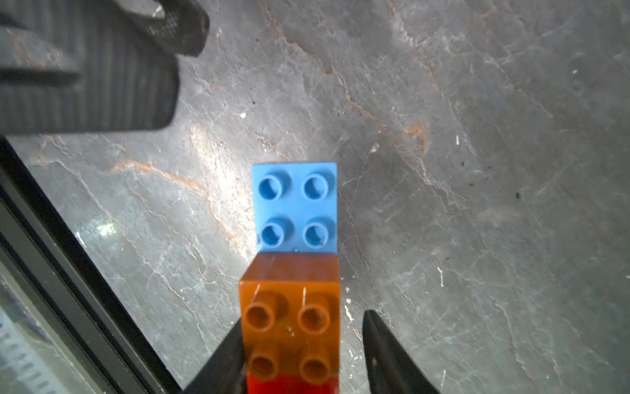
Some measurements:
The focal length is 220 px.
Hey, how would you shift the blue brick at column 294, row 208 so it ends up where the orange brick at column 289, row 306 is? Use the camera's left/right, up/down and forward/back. 0.1 cm left, 2.8 cm down and 1.3 cm back
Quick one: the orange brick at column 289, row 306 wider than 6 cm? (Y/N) N
